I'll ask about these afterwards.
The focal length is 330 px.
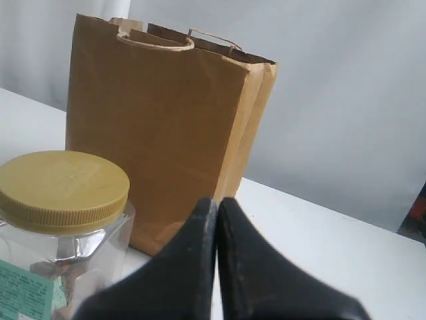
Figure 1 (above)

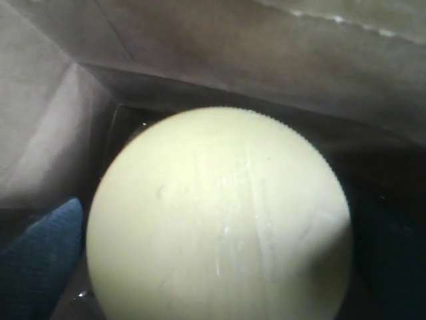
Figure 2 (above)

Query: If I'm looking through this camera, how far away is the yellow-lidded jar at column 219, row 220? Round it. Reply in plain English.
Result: Depth: 0.07 m.
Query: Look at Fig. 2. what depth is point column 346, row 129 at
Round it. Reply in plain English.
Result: It's roughly 0.14 m from the lens.
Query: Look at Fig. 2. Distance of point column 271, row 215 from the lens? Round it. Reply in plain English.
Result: Point column 271, row 215 sits about 0.07 m away.
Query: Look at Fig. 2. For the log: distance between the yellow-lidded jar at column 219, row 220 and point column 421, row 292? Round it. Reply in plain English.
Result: The distance is about 0.04 m.
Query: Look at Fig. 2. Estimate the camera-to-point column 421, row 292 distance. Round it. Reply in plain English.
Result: Approximately 0.06 m.
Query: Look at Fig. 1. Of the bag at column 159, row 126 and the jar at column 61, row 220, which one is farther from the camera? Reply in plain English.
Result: the bag
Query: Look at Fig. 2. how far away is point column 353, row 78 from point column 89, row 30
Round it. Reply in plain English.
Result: About 0.08 m, straight-line.
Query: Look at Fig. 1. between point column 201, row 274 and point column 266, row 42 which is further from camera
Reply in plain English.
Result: Point column 266, row 42 is further.
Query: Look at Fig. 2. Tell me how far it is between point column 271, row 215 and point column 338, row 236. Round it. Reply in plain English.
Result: That's roughly 0.02 m.
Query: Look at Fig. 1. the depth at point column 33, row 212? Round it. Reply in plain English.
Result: Its depth is about 0.21 m.
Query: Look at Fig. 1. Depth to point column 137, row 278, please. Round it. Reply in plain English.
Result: About 0.07 m from the camera.
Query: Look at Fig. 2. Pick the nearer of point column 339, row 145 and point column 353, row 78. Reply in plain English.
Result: It looks like point column 353, row 78 is nearer.
